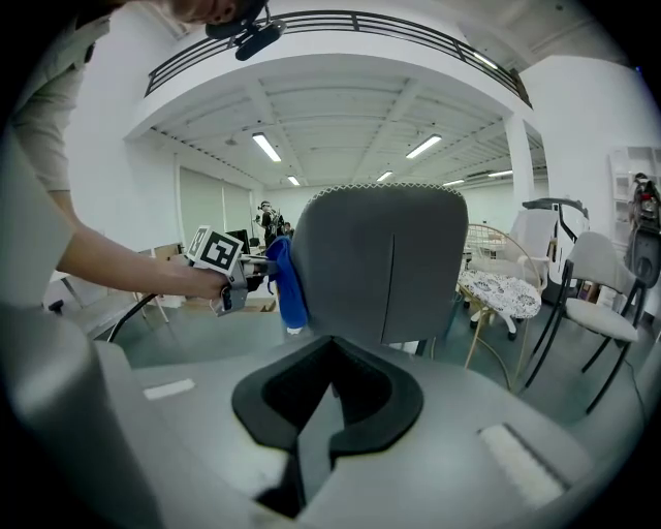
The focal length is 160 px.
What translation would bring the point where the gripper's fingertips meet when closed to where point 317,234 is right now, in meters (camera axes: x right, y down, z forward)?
(-0.017, -0.098, 0.144)

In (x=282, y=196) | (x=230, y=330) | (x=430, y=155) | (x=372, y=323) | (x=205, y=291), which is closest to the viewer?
(x=205, y=291)

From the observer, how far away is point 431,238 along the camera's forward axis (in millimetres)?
247

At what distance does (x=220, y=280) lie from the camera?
248 millimetres

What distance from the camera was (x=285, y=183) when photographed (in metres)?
5.063

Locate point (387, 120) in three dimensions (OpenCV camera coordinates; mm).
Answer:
(937, -2384, 2018)

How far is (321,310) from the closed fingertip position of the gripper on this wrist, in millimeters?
225

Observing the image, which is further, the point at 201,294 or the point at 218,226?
the point at 218,226

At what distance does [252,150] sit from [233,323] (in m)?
3.758

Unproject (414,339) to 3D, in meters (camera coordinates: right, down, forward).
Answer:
(0.227, 0.216, 0.375)

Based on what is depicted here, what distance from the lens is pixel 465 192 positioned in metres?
4.493

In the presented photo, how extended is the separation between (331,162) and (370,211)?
4946 millimetres

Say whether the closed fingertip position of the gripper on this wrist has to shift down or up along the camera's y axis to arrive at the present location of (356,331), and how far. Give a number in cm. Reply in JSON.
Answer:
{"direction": "down", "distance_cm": 11.5}

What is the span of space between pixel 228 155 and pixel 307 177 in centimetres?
277.9

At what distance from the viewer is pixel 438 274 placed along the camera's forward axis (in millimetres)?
281

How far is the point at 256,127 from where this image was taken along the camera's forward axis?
2.008 m

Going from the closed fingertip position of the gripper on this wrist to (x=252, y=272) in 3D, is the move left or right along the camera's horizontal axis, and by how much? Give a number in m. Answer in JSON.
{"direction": "left", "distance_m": 0.152}

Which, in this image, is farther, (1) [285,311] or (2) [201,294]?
(1) [285,311]

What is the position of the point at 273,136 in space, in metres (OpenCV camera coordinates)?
(-1.177, -2.480, 2.511)

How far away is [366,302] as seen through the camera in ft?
1.019

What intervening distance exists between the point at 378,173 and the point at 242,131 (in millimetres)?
4586

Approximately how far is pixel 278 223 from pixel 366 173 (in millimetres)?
3993

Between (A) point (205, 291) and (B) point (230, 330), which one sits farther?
(B) point (230, 330)

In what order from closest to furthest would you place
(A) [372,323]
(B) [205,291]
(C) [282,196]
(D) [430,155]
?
(B) [205,291]
(A) [372,323]
(D) [430,155]
(C) [282,196]

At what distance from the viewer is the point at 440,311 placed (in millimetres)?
328

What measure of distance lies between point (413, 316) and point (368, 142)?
396.9cm

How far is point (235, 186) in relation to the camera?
4316 millimetres
